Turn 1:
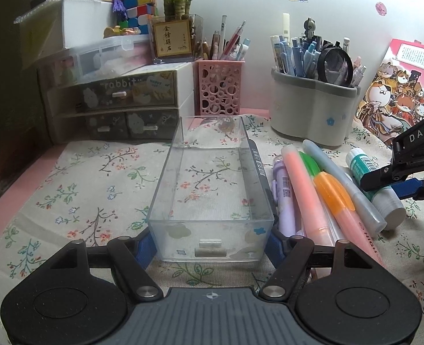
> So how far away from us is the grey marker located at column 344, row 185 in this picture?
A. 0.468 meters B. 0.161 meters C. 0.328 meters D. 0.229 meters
B. 0.161 meters
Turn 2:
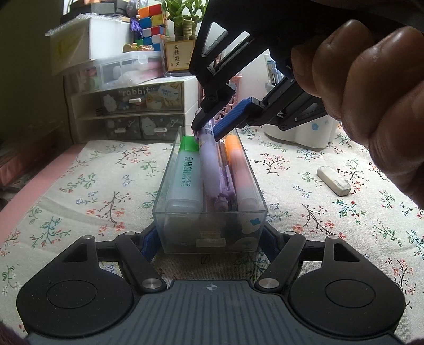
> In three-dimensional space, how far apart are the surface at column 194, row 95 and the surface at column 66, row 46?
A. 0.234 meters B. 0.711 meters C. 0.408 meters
A. 0.234 meters
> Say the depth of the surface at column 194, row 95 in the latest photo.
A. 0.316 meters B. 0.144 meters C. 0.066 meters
A. 0.316 meters
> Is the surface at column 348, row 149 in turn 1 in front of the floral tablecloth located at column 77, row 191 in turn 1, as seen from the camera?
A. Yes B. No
B. No
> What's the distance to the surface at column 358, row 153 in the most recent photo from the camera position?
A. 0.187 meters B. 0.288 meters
B. 0.288 meters
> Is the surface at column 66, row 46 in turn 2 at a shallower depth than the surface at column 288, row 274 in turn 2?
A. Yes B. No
B. No
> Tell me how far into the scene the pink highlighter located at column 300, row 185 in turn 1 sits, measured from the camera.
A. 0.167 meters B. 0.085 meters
A. 0.167 meters
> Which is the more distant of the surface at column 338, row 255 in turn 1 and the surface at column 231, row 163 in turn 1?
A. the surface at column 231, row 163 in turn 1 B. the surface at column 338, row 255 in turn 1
A. the surface at column 231, row 163 in turn 1
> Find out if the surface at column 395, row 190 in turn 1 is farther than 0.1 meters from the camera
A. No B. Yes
B. Yes
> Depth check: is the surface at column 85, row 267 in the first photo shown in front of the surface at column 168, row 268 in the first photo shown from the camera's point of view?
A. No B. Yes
B. Yes
